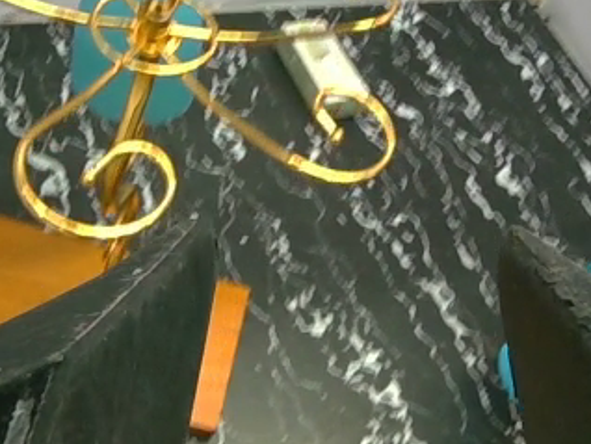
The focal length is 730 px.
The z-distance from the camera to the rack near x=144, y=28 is 32.7 cm.
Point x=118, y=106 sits 46.8 cm from the camera.
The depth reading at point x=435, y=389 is 64.2 cm.
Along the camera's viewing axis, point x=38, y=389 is 7.6 cm out.
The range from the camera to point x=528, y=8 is 100.7 cm.
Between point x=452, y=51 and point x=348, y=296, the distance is 39.8 cm.
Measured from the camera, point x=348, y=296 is 66.7 cm away.
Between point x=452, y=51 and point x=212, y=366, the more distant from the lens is point x=452, y=51.
